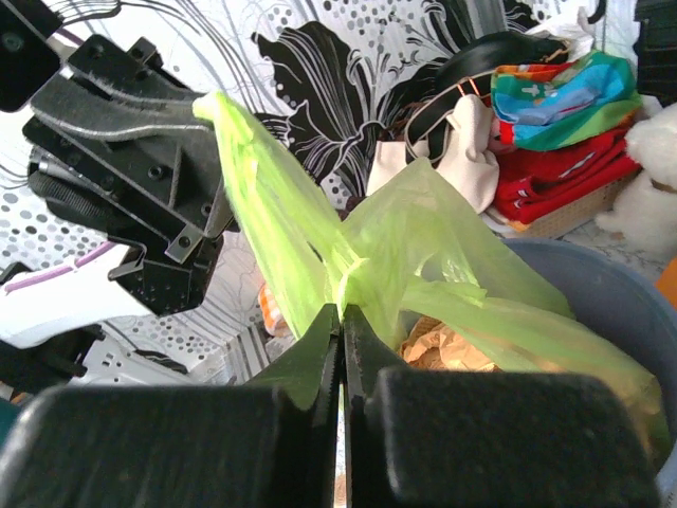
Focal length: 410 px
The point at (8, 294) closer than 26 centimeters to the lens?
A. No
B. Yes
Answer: A.
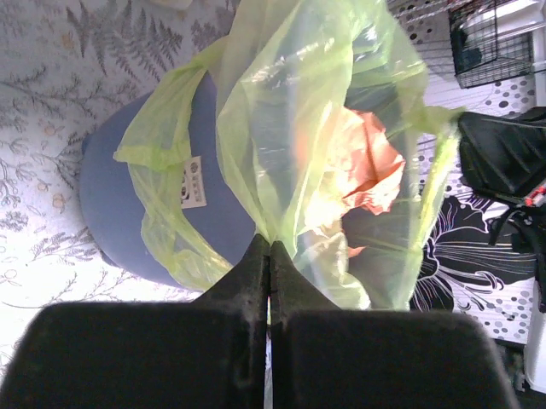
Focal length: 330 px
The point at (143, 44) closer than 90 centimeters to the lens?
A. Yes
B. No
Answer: A.
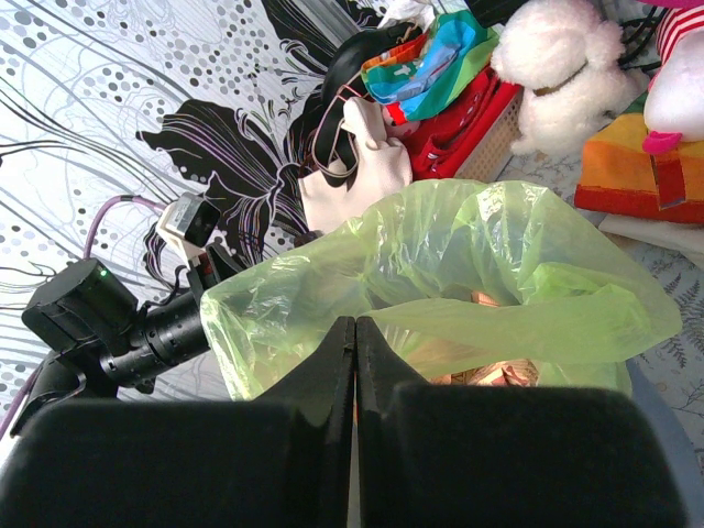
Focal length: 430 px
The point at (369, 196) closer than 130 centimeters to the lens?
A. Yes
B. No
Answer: A.
